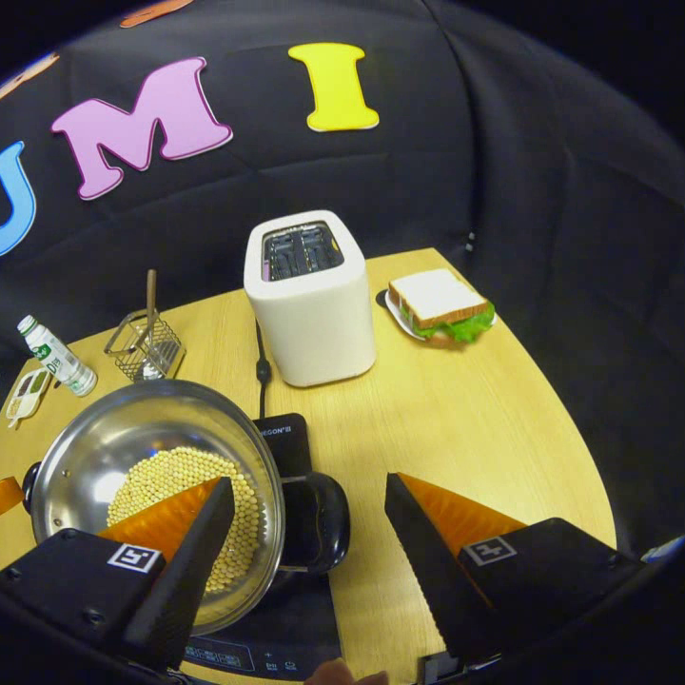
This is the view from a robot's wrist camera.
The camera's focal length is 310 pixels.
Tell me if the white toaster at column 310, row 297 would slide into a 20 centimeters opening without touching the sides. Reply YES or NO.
YES
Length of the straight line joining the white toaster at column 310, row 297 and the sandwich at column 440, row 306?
Approximately 18.8 centimeters
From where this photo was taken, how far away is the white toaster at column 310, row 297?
Approximately 27.9 centimeters
